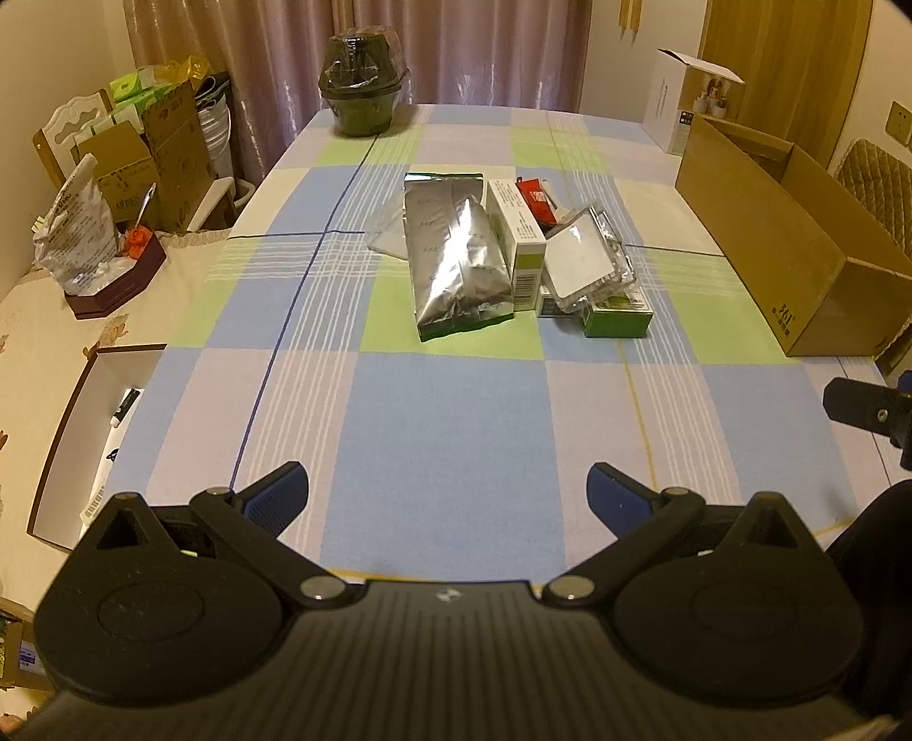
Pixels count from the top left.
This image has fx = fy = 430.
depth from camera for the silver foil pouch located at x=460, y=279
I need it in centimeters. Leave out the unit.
34.0
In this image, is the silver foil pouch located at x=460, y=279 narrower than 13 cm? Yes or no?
yes
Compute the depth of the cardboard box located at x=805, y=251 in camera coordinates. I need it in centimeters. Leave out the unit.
28.8
